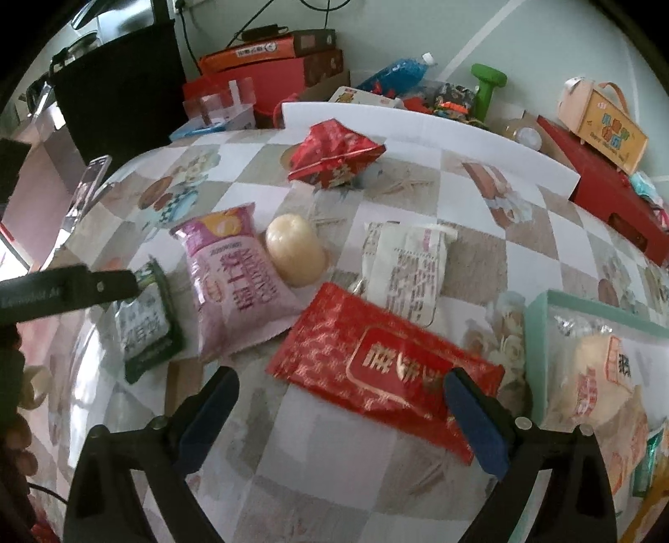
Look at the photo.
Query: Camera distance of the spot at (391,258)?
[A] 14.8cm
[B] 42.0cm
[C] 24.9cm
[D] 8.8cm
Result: [A] 14.8cm
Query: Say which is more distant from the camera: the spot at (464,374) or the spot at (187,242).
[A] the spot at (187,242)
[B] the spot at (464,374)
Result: [A] the spot at (187,242)
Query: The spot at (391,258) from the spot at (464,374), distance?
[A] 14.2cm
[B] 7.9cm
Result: [B] 7.9cm
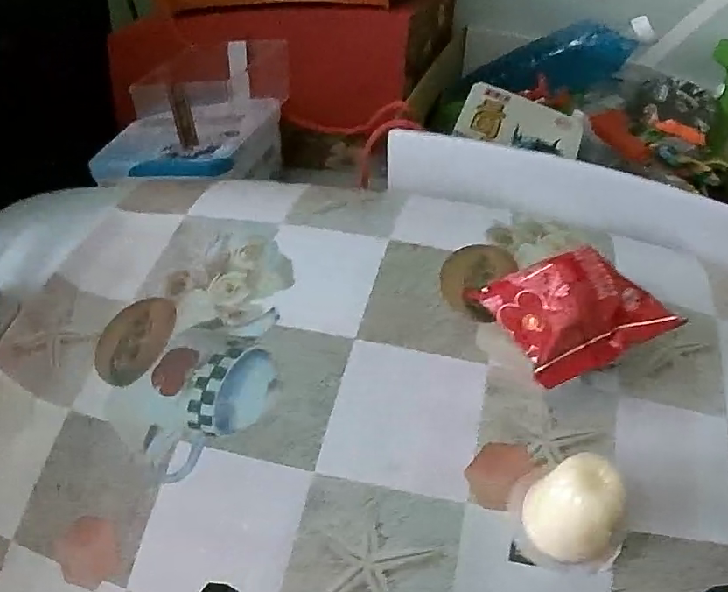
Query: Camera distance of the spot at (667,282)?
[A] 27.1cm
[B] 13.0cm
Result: [A] 27.1cm
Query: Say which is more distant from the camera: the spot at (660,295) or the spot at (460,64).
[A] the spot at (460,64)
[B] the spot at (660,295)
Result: [A] the spot at (460,64)
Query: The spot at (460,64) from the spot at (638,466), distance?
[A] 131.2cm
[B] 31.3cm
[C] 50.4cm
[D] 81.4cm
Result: [C] 50.4cm
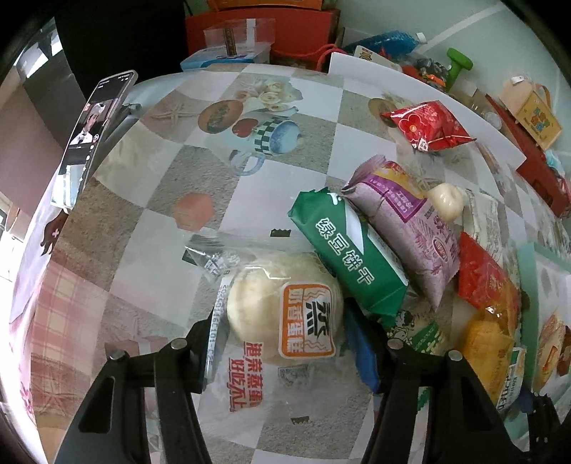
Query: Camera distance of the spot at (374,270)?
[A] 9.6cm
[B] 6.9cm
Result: [A] 9.6cm
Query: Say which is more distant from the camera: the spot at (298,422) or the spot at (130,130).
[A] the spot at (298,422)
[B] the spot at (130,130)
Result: [B] the spot at (130,130)
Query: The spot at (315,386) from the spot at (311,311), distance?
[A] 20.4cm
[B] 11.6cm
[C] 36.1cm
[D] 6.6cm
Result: [D] 6.6cm
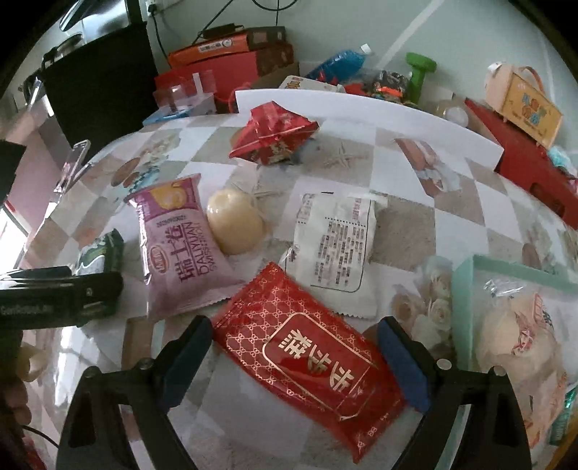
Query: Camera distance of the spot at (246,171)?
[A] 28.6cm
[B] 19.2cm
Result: [B] 19.2cm
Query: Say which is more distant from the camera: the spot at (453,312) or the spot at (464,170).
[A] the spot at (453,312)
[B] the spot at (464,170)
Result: [B] the spot at (464,170)
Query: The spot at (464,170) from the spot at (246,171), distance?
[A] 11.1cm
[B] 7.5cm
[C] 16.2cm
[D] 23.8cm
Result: [D] 23.8cm
